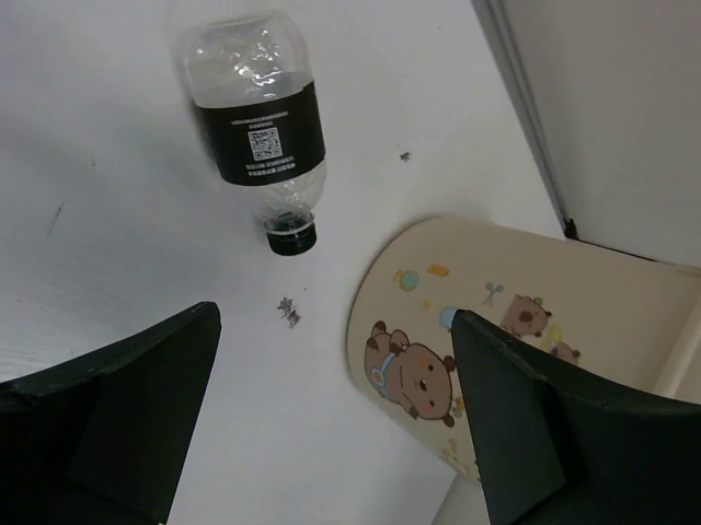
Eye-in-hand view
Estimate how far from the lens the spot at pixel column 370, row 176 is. About 13.8in.
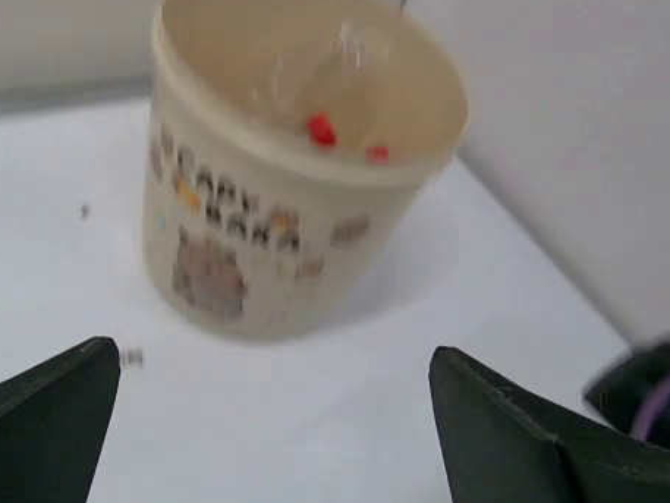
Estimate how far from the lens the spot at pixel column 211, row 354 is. About 19.9in.
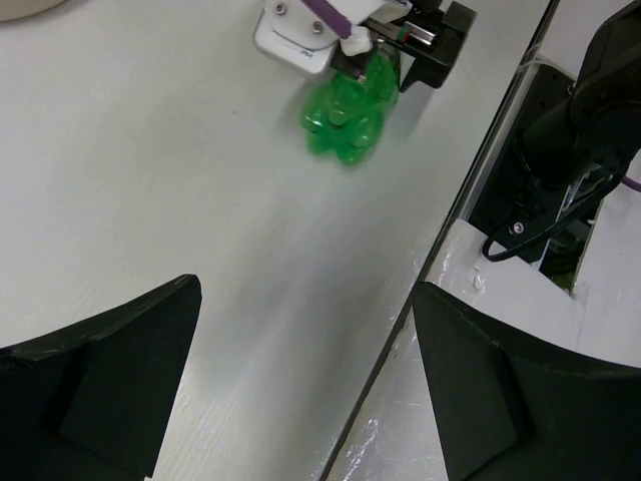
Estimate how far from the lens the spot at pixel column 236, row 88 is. About 12.6in.
